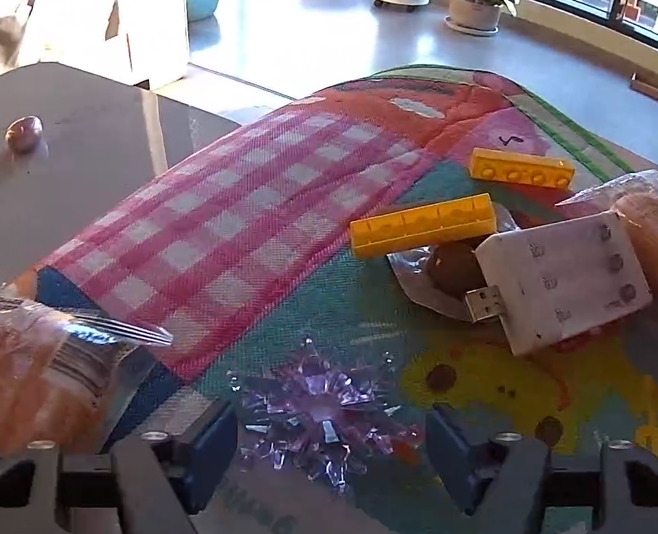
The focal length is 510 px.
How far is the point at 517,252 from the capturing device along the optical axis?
0.660 ft

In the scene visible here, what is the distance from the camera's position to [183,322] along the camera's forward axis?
0.20 metres

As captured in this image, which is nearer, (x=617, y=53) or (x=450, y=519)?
(x=450, y=519)

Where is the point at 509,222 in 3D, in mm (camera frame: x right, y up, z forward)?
(94, 24, 256)

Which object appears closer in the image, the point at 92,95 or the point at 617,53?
the point at 92,95

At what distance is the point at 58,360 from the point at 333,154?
201mm

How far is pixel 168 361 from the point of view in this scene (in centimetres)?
18.6

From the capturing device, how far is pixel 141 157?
20.86 inches

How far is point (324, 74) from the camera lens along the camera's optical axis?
181.3 cm

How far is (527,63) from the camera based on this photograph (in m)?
2.07

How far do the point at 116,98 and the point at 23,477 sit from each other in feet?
2.23

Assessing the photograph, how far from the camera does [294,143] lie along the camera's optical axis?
1.007ft

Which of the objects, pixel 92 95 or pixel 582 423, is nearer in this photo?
pixel 582 423

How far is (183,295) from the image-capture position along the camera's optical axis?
211 mm

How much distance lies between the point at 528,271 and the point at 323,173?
129mm

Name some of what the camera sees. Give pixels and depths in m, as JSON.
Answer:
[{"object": "white charger", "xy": [564, 282], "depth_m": 0.202}, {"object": "purple crystal ornament", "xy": [323, 412], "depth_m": 0.177}]

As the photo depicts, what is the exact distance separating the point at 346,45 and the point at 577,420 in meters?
2.12

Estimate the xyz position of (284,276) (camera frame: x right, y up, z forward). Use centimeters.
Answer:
(-2.0, -0.4, 22.3)
